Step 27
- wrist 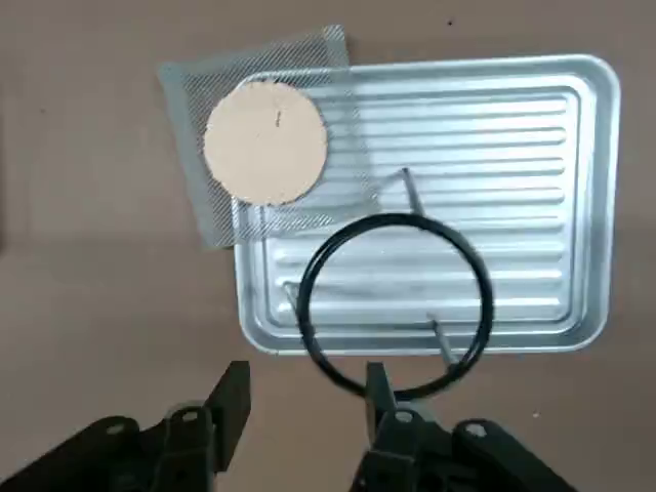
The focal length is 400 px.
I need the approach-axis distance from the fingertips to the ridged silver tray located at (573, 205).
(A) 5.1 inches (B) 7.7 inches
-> A
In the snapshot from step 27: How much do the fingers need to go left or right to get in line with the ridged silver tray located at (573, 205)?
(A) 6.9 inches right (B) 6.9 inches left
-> A
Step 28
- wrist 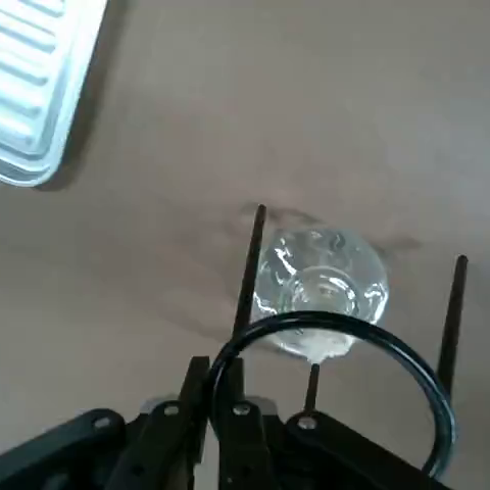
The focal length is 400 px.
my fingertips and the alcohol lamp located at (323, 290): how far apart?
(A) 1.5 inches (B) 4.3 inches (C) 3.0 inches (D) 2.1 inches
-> C
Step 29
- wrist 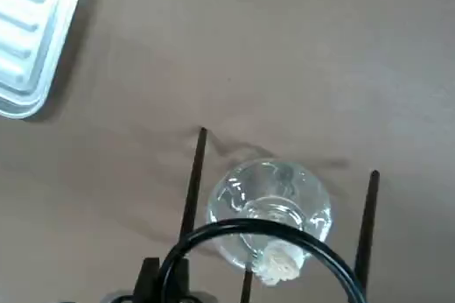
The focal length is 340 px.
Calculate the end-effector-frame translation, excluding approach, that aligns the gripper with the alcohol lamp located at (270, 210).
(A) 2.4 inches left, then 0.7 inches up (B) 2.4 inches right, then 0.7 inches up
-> B
